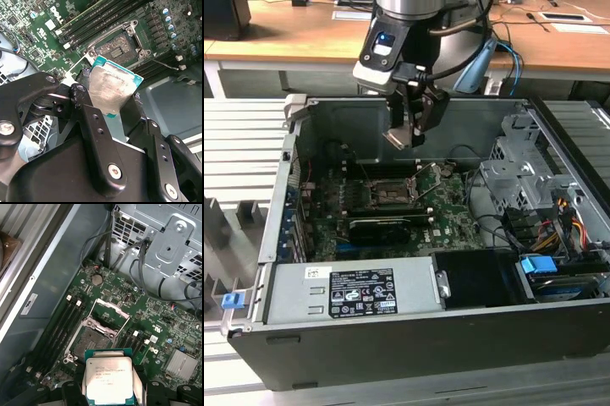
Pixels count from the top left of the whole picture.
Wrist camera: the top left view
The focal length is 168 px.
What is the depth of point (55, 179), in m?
0.06
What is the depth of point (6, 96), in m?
0.07
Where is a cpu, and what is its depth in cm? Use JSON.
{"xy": [113, 86], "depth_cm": 14.4}
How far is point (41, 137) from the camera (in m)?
0.33
